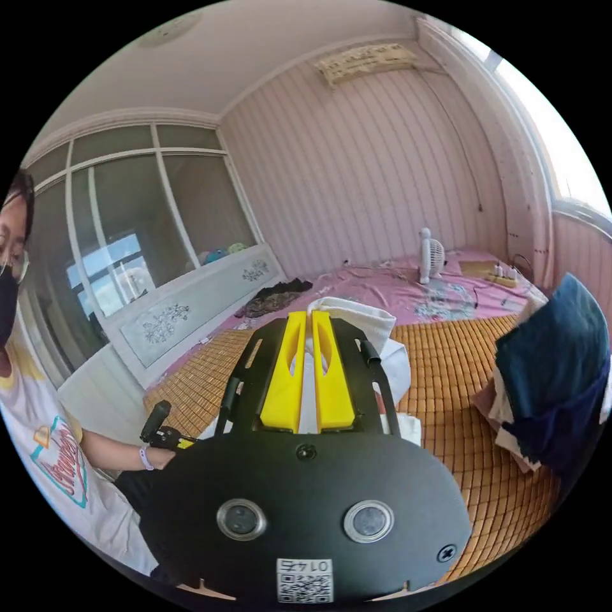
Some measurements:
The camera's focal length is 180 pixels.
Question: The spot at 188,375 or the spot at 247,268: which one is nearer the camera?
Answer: The closer one is the spot at 188,375.

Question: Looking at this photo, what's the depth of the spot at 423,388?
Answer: Approximately 0.41 m.

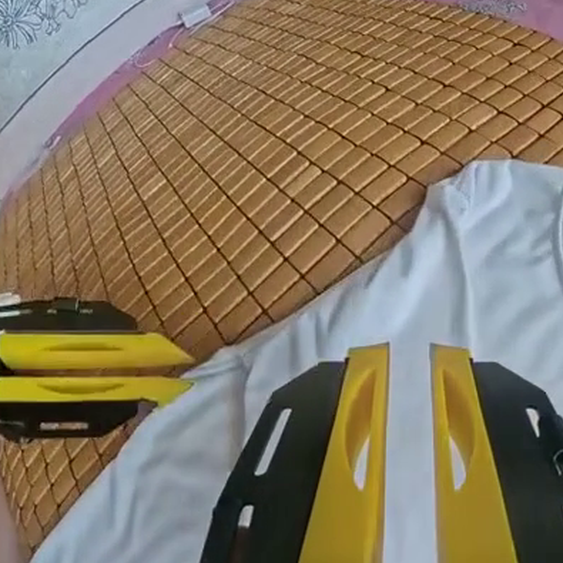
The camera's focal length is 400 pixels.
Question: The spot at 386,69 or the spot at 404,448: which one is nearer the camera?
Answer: The closer one is the spot at 404,448.

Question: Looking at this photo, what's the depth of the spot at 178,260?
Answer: Approximately 0.40 m.

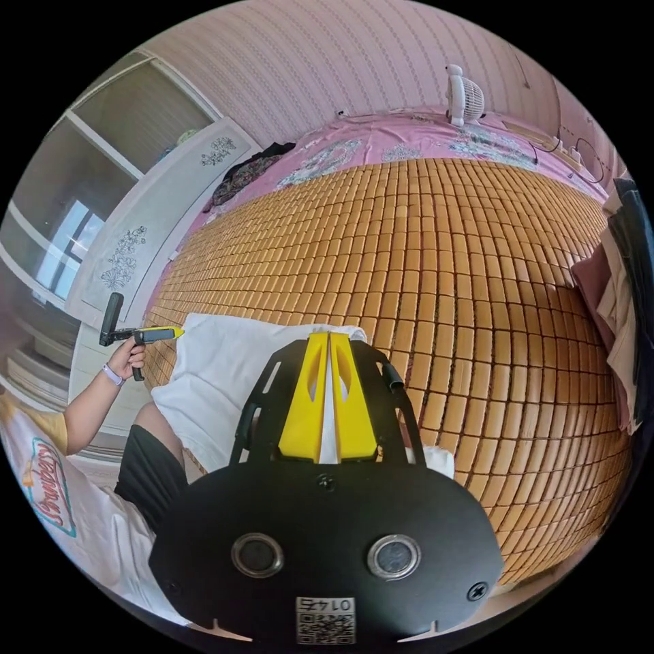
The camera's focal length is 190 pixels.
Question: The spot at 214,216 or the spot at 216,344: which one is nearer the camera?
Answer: The closer one is the spot at 216,344.

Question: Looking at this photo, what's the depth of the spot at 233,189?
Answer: Approximately 0.80 m.

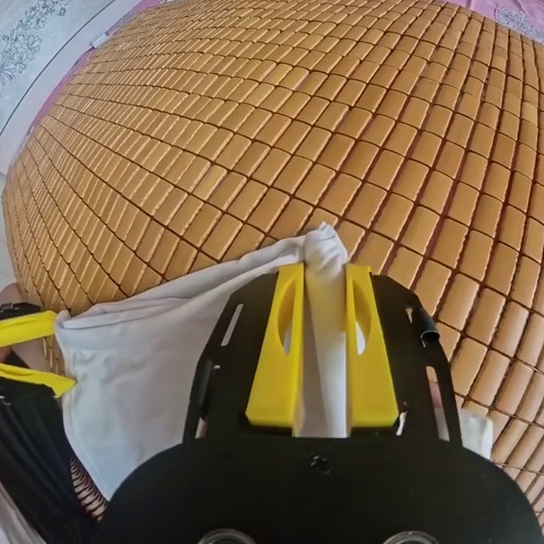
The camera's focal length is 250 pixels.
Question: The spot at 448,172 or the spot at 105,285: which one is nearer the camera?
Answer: The closer one is the spot at 448,172.

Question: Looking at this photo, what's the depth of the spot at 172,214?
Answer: Approximately 0.23 m.

